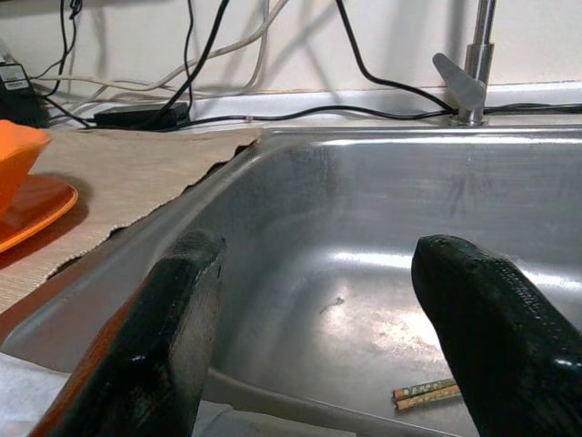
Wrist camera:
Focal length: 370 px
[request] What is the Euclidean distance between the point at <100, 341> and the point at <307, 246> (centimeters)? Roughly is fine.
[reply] 41 cm
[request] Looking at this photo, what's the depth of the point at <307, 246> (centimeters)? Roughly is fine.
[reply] 47 cm
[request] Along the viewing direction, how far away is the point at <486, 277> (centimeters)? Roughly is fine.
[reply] 7 cm
